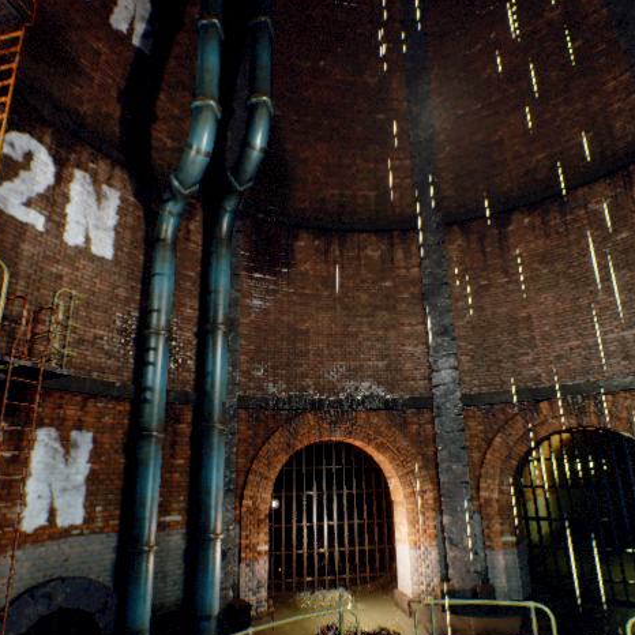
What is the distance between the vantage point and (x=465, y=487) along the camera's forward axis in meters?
9.63

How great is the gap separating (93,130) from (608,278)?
37.7 feet

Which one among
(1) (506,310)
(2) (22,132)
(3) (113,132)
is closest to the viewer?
(2) (22,132)

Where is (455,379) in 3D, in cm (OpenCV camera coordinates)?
(342, 156, 1053)

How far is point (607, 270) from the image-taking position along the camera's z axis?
32.0 feet

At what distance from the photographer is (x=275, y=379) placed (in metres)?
10.5

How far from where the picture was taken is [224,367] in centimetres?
945

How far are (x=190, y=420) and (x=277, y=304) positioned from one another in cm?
362

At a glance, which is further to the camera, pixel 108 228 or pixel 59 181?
pixel 108 228

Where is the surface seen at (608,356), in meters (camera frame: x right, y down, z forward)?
(6.36, 0.87, 9.25)

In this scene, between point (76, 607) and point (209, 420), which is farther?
point (209, 420)

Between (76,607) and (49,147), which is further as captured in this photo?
(49,147)

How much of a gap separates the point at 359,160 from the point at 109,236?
23.6ft

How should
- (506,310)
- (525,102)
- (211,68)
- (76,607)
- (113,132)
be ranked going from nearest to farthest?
(76,607) < (211,68) < (113,132) < (506,310) < (525,102)

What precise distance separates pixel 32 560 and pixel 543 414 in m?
10.1

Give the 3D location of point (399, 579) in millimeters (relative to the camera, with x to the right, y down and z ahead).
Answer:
(2009, 6392, 9969)

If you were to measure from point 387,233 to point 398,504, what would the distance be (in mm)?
7272

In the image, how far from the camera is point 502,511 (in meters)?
9.44

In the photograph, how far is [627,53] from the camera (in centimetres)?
1009

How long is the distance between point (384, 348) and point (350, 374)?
1144mm

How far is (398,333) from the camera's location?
1140cm

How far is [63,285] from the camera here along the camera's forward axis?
8.17 m

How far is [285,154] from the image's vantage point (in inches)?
496
